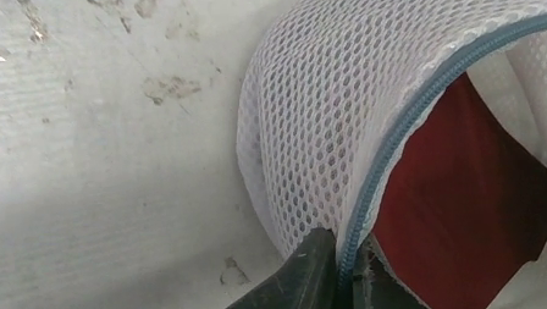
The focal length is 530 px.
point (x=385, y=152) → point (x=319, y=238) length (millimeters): 29
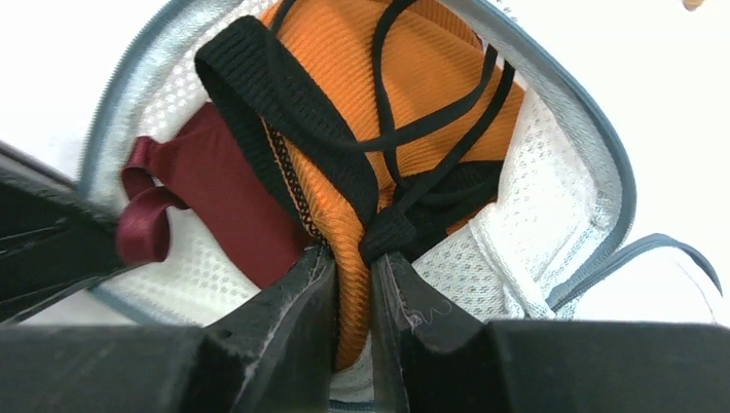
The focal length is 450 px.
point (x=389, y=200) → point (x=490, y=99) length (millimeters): 45
